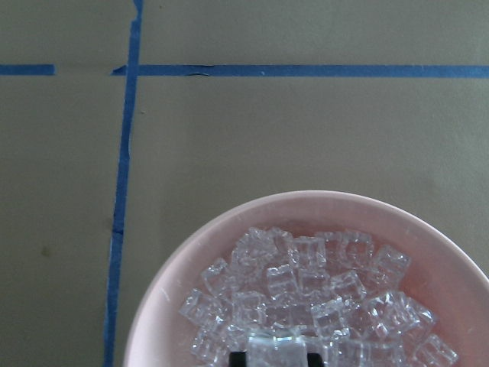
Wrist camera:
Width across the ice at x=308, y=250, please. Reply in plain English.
The estimated width of the ice at x=308, y=250 is 0.9 inches.
